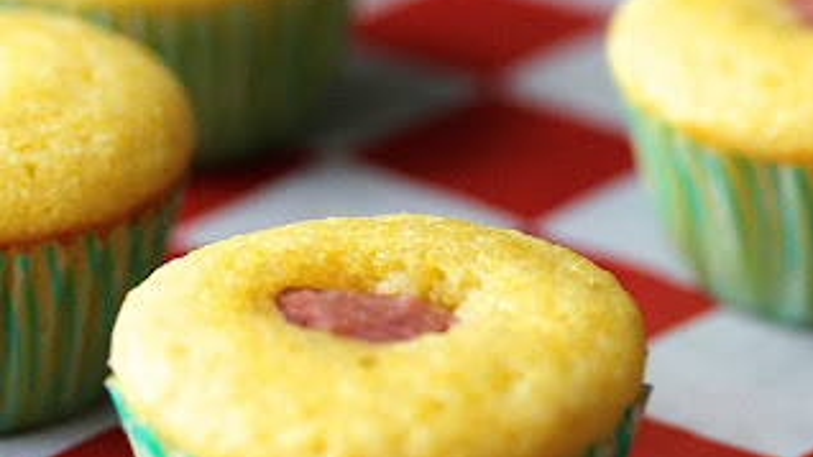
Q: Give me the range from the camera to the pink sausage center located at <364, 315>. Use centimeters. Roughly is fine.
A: 37
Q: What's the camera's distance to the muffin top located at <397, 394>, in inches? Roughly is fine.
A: 14
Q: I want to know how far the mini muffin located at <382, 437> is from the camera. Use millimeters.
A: 354
